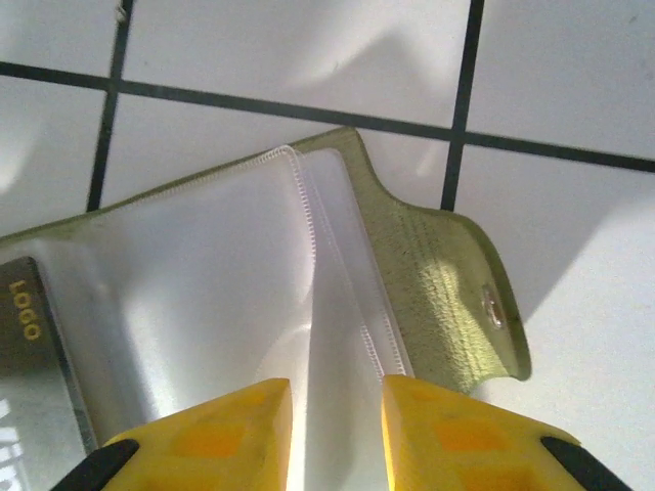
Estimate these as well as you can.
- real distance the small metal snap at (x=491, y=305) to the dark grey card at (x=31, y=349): 0.122 metres
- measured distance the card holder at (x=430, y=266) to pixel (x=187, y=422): 0.070 metres
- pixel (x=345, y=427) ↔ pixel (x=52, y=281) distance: 0.089 metres
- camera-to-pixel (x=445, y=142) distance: 0.113 metres
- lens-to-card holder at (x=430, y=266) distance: 0.109 metres
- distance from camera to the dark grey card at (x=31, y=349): 0.104 metres
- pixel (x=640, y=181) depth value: 0.112 metres
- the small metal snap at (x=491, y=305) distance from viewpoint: 0.109 metres
